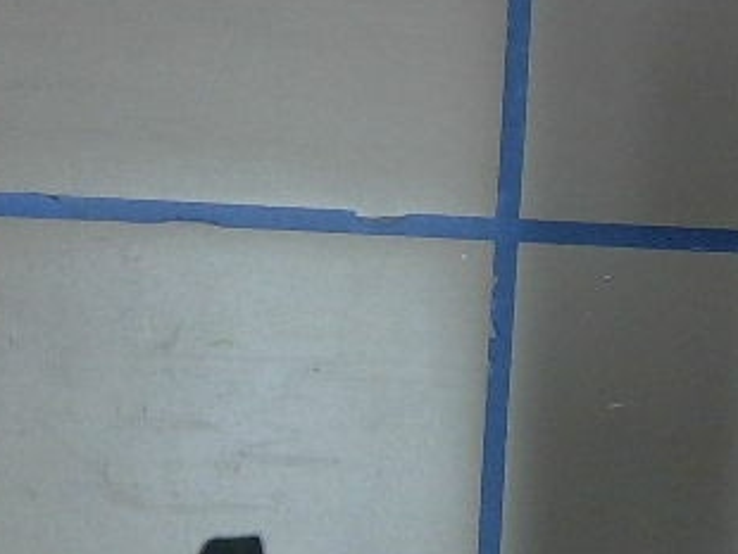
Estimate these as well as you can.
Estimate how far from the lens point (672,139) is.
450mm

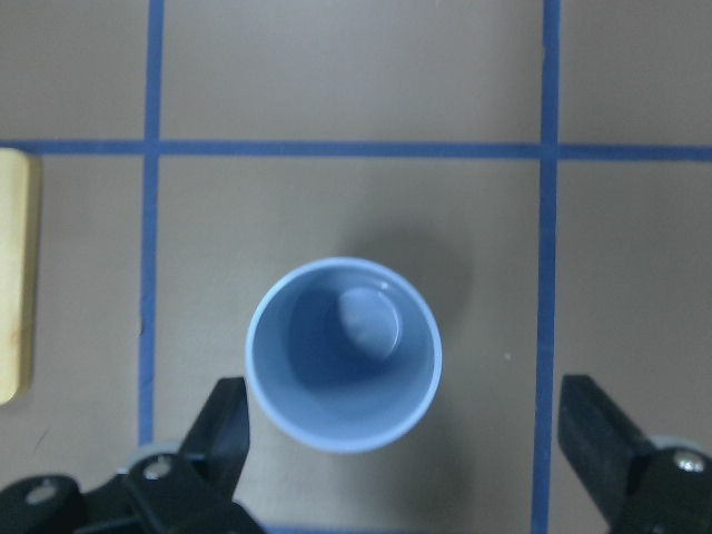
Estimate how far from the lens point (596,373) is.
303mm

